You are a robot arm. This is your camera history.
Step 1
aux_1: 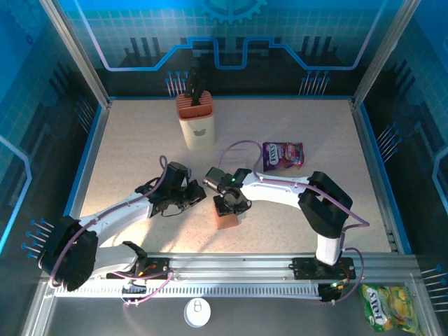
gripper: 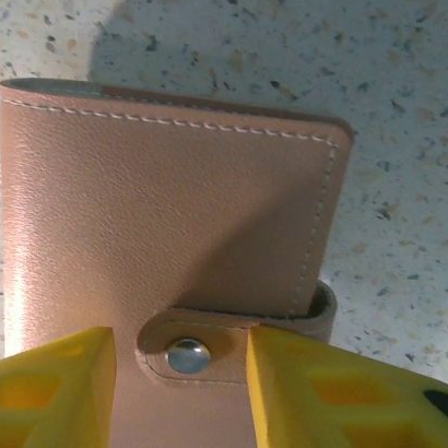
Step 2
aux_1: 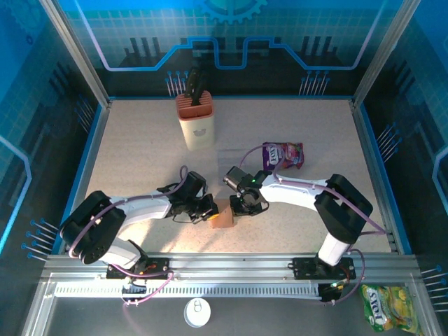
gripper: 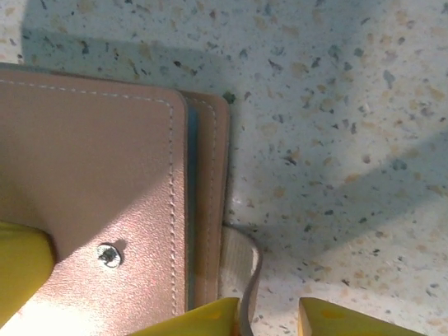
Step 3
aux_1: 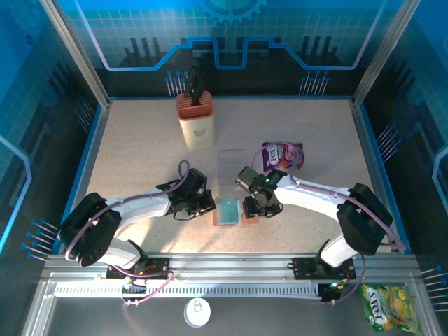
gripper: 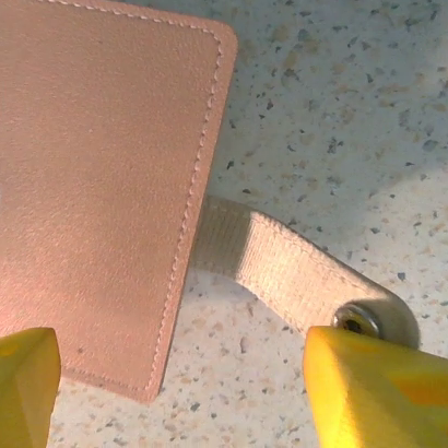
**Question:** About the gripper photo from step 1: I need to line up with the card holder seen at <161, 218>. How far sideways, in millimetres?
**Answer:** Left: 4 mm.

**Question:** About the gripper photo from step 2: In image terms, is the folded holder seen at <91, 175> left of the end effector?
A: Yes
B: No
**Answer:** A

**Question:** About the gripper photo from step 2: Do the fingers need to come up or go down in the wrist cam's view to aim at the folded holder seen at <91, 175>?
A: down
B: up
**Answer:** B

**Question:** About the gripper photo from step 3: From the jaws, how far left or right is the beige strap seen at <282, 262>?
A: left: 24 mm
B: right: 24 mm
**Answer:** B

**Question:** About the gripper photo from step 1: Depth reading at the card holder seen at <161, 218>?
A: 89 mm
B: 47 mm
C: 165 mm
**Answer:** A

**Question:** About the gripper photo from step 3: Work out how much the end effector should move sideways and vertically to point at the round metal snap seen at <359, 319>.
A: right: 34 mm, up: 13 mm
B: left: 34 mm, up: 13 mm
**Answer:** A

